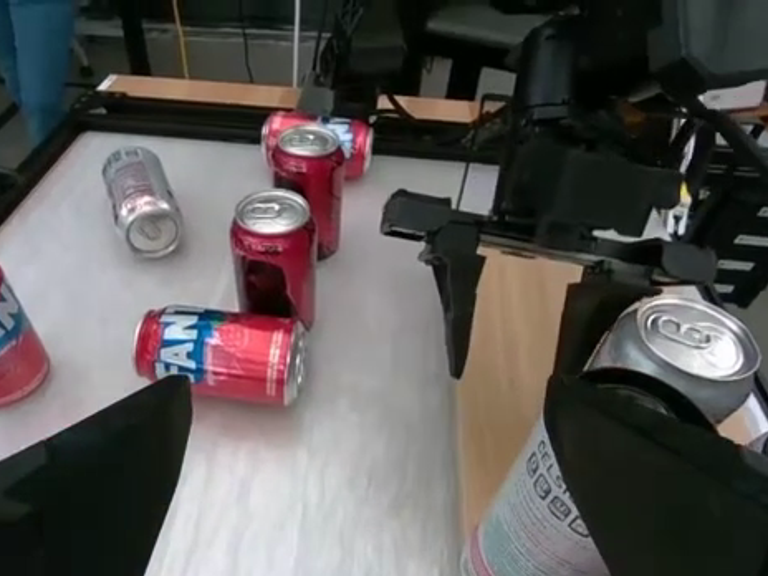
Query: For this image, determine the depth of the silver can seen at x=146, y=209. Roughly is fine.
Result: 0.49 m
Query: How far should I advance the hand so its fingertips are level with the red can seen at x=237, y=353? Roughly is fine.
Result: 0.25 m
Query: Sideways distance, fingertips to the silver can seen at x=146, y=209? Roughly is fine.
Result: left 0.17 m
